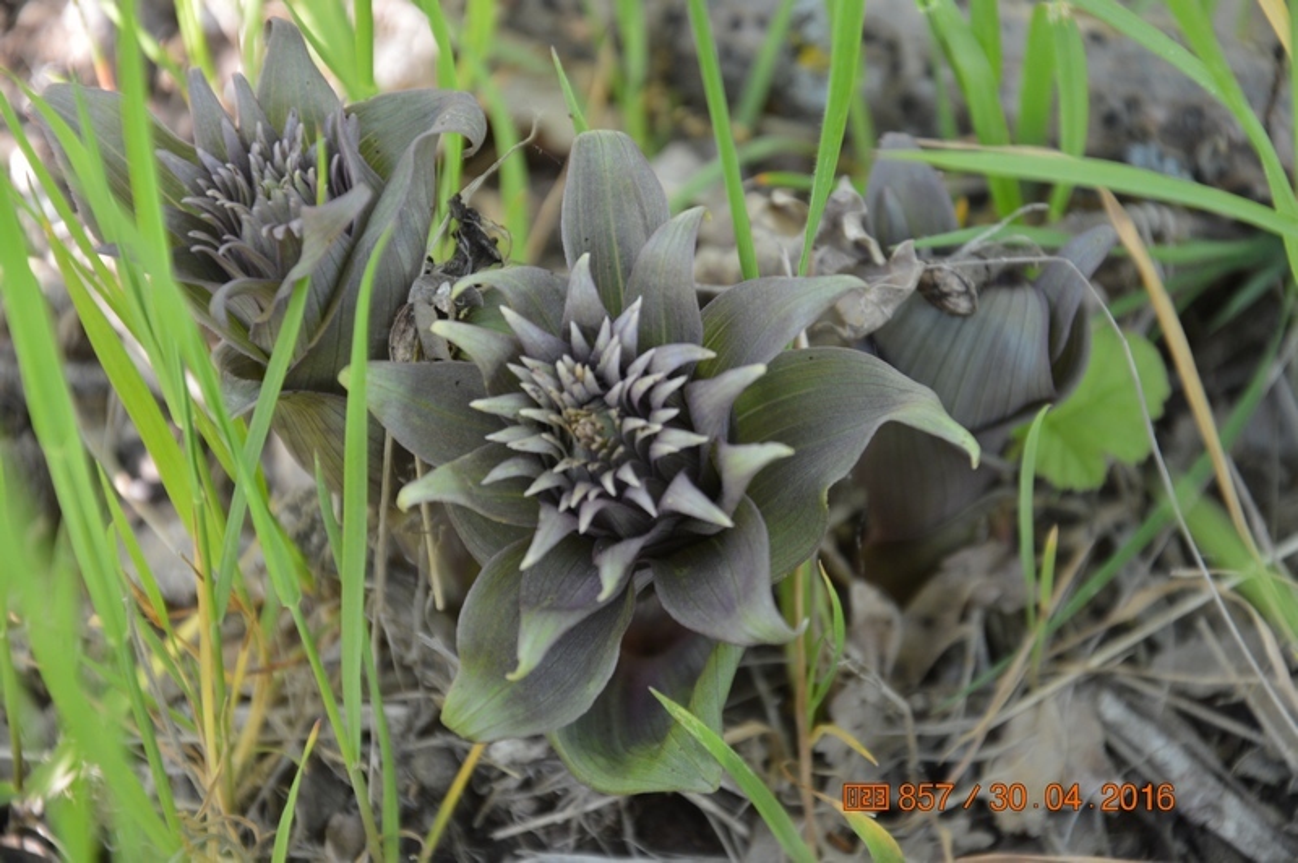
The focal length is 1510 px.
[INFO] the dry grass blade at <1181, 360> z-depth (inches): 11.5
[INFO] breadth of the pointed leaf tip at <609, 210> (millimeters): 19
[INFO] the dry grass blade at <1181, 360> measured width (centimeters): 0.4
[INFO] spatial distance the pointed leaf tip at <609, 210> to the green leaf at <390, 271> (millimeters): 41
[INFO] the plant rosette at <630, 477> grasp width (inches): 3.9
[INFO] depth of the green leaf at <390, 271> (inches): 10.7
